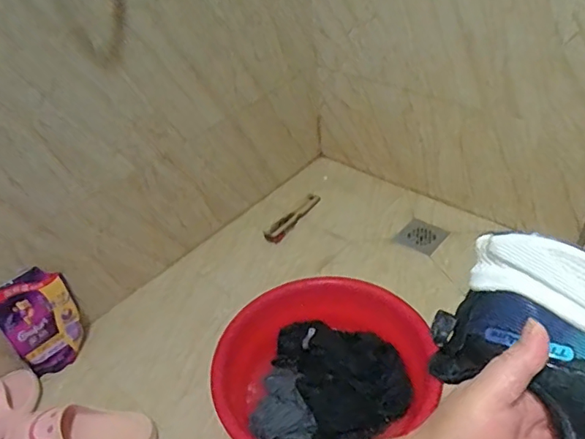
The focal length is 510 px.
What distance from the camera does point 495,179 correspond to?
1.160m

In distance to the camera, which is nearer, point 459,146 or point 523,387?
point 523,387

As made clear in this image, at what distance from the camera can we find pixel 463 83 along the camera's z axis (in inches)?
41.91

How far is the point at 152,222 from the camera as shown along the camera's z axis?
3.812 feet

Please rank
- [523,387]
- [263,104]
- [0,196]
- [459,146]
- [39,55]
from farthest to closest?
[263,104] > [459,146] > [0,196] > [39,55] > [523,387]

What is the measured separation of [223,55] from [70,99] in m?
0.381

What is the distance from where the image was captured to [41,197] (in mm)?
946

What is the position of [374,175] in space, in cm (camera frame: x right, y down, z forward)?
(22.8, -12.1, 141.6)

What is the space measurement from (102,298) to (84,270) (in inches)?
3.01

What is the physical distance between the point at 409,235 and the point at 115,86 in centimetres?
72.0

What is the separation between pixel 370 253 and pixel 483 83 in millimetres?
436

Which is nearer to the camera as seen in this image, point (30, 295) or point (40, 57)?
point (40, 57)

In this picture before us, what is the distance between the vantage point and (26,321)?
94.0 centimetres

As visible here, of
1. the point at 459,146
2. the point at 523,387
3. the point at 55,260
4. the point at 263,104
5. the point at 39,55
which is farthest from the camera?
the point at 263,104

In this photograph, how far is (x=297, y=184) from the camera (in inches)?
55.35

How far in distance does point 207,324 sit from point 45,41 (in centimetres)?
61.1

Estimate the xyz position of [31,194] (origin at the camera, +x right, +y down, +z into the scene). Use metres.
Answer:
(-0.477, -0.046, 0.934)

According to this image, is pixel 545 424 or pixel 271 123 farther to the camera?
pixel 271 123

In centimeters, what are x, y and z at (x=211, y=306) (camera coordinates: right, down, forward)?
(-17.8, 19.0, 112.2)

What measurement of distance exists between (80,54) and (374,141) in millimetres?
764

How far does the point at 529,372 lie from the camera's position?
293mm

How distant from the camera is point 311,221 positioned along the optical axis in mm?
1267

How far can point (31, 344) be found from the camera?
0.959 m
